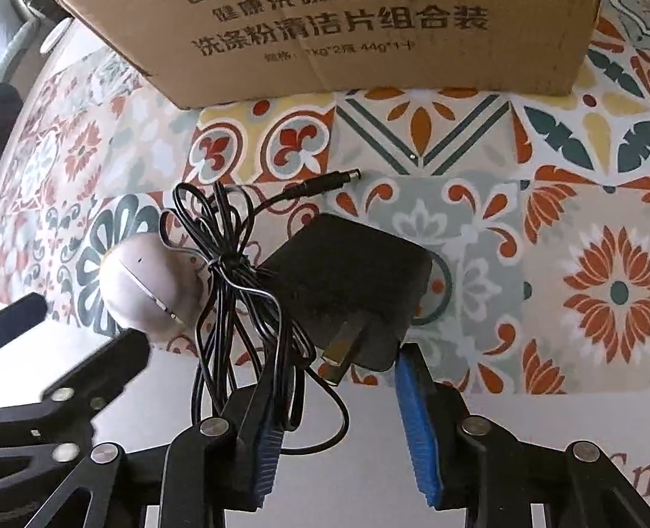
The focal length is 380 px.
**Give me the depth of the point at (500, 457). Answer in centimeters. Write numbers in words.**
Six centimetres.

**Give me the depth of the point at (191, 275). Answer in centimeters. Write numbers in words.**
Seventeen centimetres.

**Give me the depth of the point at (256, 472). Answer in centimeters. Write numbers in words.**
Seven centimetres.

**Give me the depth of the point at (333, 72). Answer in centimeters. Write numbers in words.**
Seventeen centimetres.

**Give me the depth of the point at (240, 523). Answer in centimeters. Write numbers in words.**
Fifteen centimetres.

